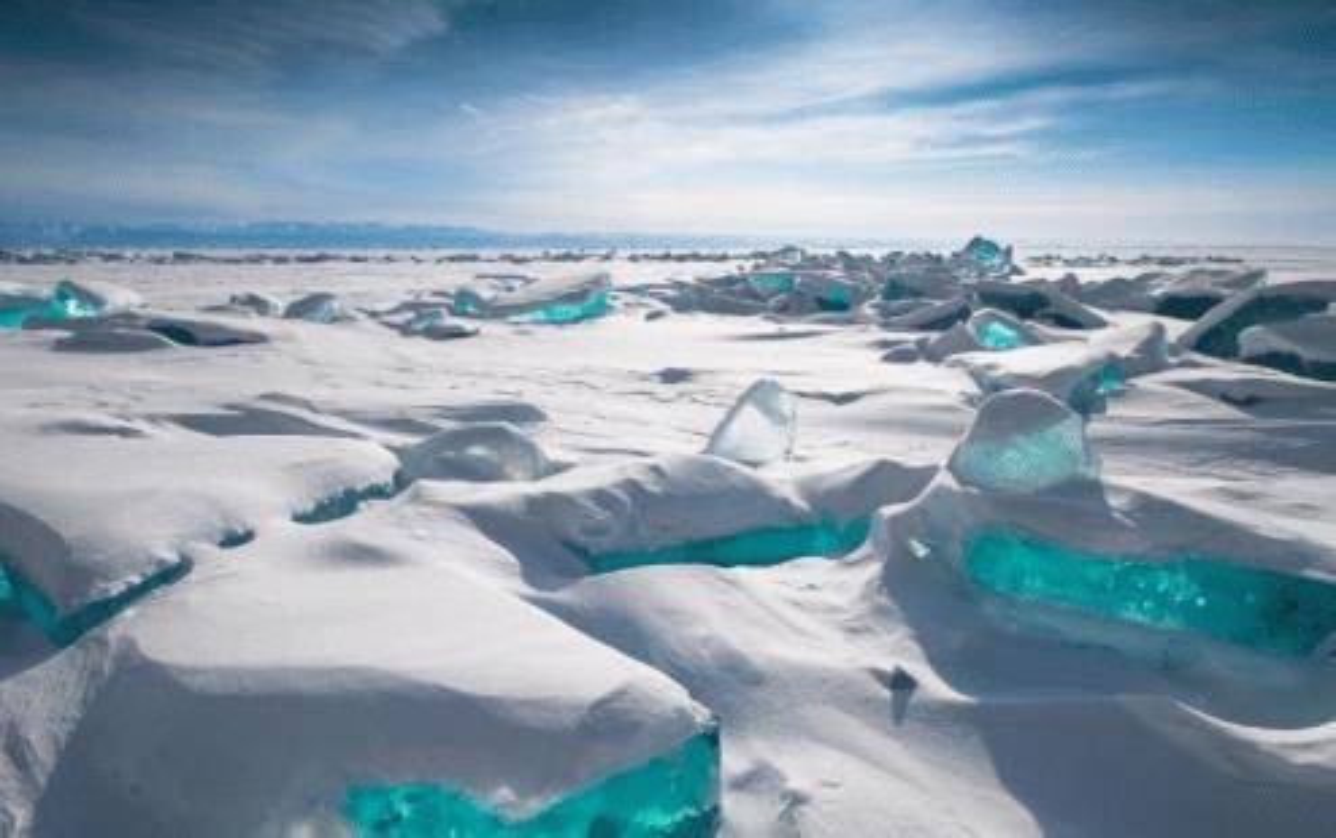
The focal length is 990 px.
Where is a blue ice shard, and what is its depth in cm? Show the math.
Location: (745, 547)
Opposite edges: (585, 563), (866, 533)
Size in the image = sqrt((866 - 585)**2 + (563 - 533)**2) = 283 px
Physical size ~ 93.6 cm
Distance from the camera = focal length * physical size / size in the image = 990 * 93.6 / 283 = 327.4 cm
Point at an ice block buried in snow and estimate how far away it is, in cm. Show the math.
Location: (1023, 444)
Opposite edges: (953, 455), (1085, 439)
Size in the image = sqrt((1085 - 953)**2 + (455 - 439)**2) = 133 px
Physical size ~ 41.8 cm
Distance from the camera = focal length * physical size / size in the image = 990 * 41.8 / 133 = 311.1 cm
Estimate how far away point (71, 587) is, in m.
2.449
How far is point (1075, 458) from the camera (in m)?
3.065
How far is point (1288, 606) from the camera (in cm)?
271.3
